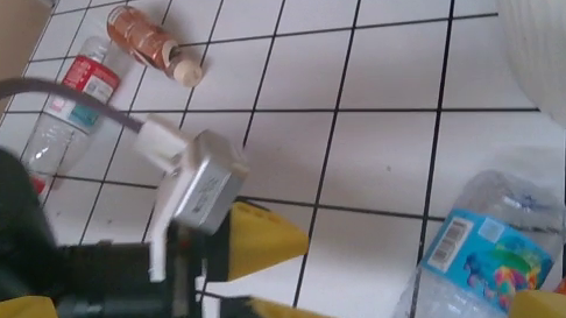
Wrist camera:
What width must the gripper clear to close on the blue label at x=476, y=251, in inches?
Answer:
Approximately 1.8 inches.
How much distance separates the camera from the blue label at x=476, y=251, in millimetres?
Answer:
I'd estimate 288 millimetres.
